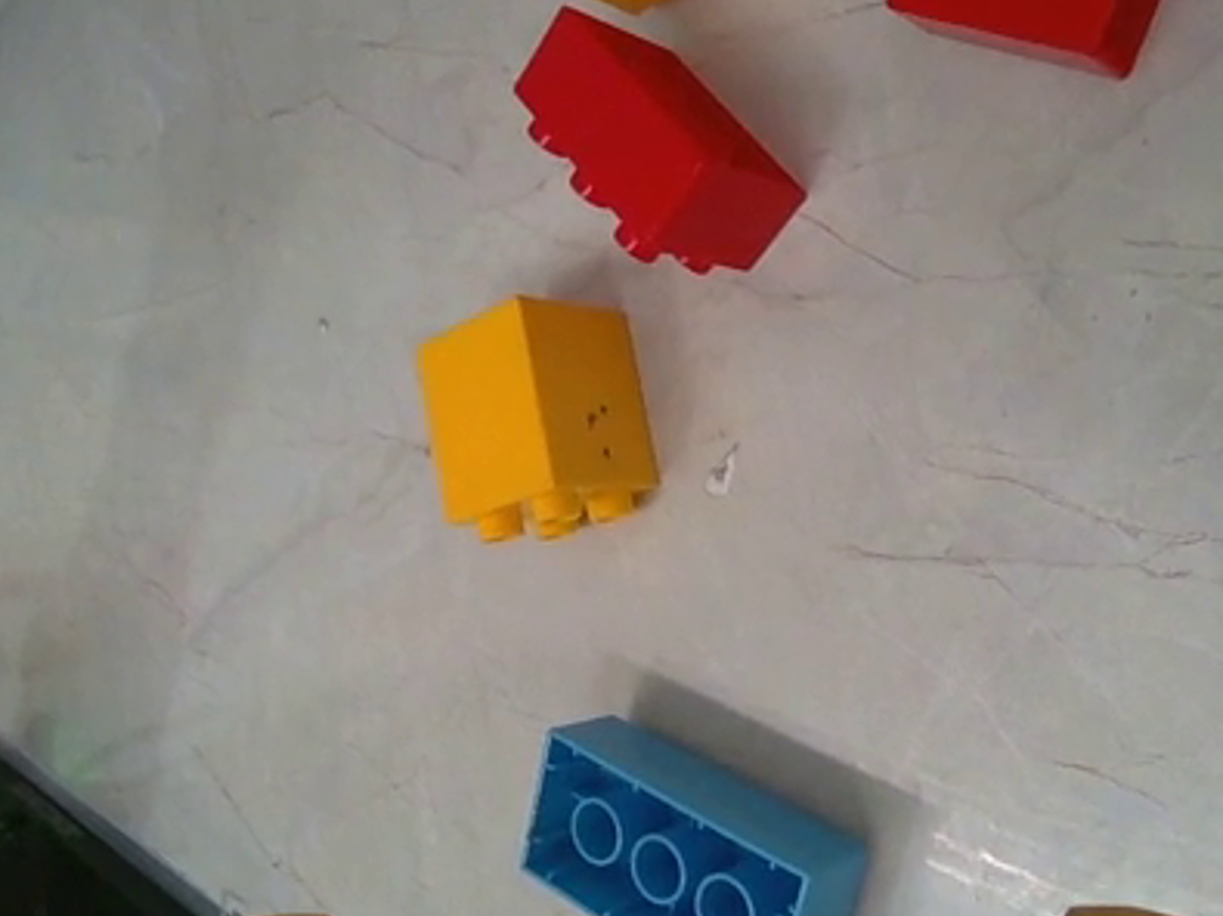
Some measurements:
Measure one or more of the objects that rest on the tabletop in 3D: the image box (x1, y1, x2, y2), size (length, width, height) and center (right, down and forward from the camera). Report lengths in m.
- red toy brick: [517, 6, 805, 275]; [0.049, 0.025, 0.032]; [0.011, -0.059, 0.231] m
- yellow toy brick: [418, 297, 659, 542]; [0.044, 0.032, 0.032]; [-0.012, -0.005, 0.251] m

